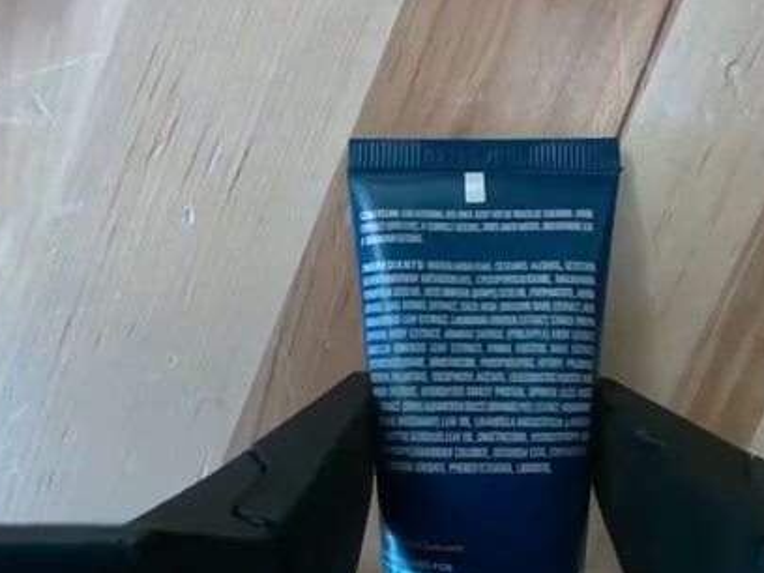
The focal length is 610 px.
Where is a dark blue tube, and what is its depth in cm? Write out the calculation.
Pixel: (482, 358)
Endpoints: (371, 389), (596, 389)
Apparent size = 596 − 371 = 225 px
True size ≈ 3.4 cm
Distance from the camera = focal length × true size / apparent size = 610 × 3.4 / 225 = 9.2 cm
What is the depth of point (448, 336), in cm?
9.2
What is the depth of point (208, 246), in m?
0.104
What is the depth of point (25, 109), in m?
0.100
